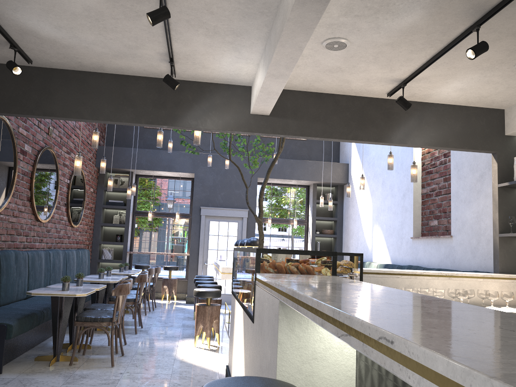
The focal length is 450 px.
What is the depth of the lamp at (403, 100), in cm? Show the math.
Opposite edges: (402, 85), (410, 107)
Physical size ≈ 22.6 cm
Apparent size = √((410 - 402)² + (107 - 85)²) = 23 px
Distance = focal length · physical size / apparent size = 450 · 22.6 / 23 = 442.2 cm
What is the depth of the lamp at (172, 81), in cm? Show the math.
Opposite edges: (164, 76), (177, 87)
Physical size ≈ 15.9 cm
Apparent size = √((177 - 164)² + (87 - 76)²) = 17 px
Distance = focal length · physical size / apparent size = 450 · 15.9 / 17 = 420.9 cm
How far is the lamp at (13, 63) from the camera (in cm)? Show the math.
Opposite edges: (14, 49), (20, 73)
Physical size ≈ 21.8 cm
Apparent size = √((20 - 14)² + (73 - 49)²) = 25 px
Distance = focal length · physical size / apparent size = 450 · 21.8 / 25 = 392.4 cm
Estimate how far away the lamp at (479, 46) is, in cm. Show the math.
Opposite edges: (475, 29), (487, 50)
Physical size ≈ 17.8 cm
Apparent size = √((487 - 475)² + (50 - 29)²) = 24 px
Distance = focal length · physical size / apparent size = 450 · 17.8 / 24 = 333.8 cm
